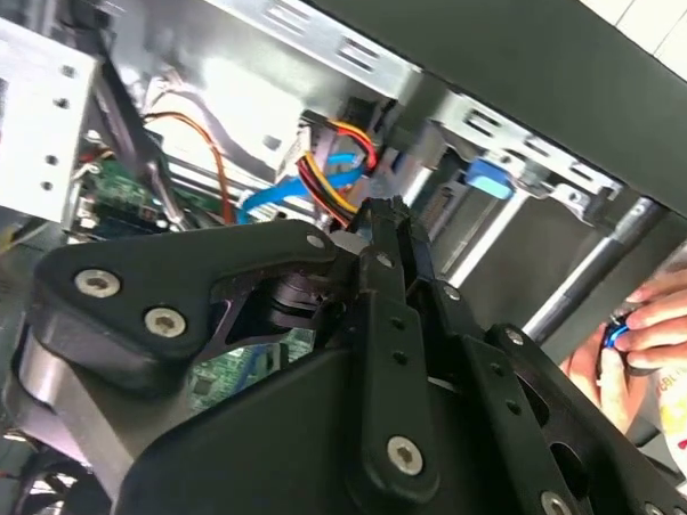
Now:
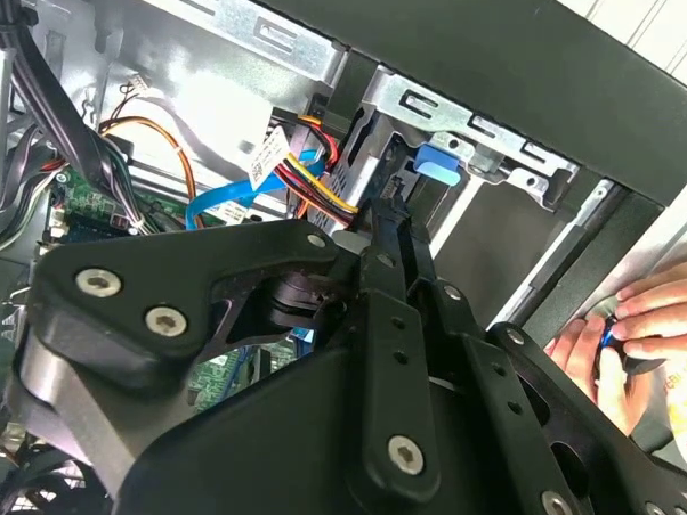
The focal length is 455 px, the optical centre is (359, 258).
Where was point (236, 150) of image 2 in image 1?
[262, 147]
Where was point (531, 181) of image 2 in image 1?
[573, 196]
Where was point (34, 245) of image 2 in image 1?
[60, 234]
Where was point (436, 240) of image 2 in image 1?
[477, 249]
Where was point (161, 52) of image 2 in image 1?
[198, 49]
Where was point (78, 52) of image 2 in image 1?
[126, 49]
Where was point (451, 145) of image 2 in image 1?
[503, 160]
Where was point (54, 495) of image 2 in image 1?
[72, 479]
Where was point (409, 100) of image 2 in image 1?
[473, 119]
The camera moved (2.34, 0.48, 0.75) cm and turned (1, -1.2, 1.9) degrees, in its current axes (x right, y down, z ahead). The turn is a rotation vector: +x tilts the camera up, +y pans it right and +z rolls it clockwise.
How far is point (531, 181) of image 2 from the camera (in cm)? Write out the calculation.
Same point in image 1: (573, 196)
Lens distortion: small
Without the rotation = (573, 196) rotated by (-1, 1.2, -1.9) degrees = (582, 196)
Parallax in x = 582 - 531 = 51 px
Pixels from centre = 582 - 359 = 223 px
Depth = (focal length * move right - pixels from centre * move ahead) / parallax = (455 * 2.34 - 223 * 0.75) / 51 = (1064.7 - 167.25) / 51 = 897.45 / 51 = 17.6 cm
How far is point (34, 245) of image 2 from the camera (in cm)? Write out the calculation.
Same point in image 1: (60, 234)
Lens distortion: small
Without the rotation = (60, 234) rotated by (-1, 1.2, -1.9) degrees = (73, 252)
Parallax in x = 73 - 34 = 39 px
Pixels from centre = 73 - 359 = -286 px
Depth = (focal length * move right - pixels from centre * move ahead) / parallax = (455 * 2.34 - (-286) * 0.75) / 39 = (1064.7 - (-214.5)) / 39 = 1279.2 / 39 = 32.8 cm
